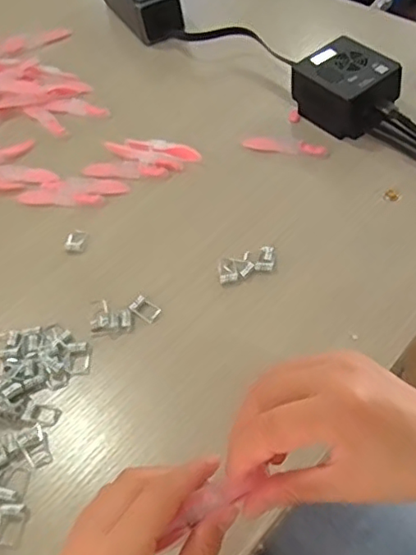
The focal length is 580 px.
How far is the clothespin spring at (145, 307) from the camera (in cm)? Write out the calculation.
Opposite edges: (132, 301), (157, 319)
Physical size ≈ 2.3 cm
Apparent size = √((157 - 132)² + (319 - 301)²) = 31 px
Depth = focal length · physical size / apparent size = 580 · 2.3 / 31 = 43.0 cm
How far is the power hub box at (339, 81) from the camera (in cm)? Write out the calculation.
Opposite edges: (292, 65), (379, 123)
Physical size ≈ 9.7 cm
Apparent size = √((379 - 292)² + (123 - 65)²) = 105 px
Depth = focal length · physical size / apparent size = 580 · 9.7 / 105 = 53.6 cm
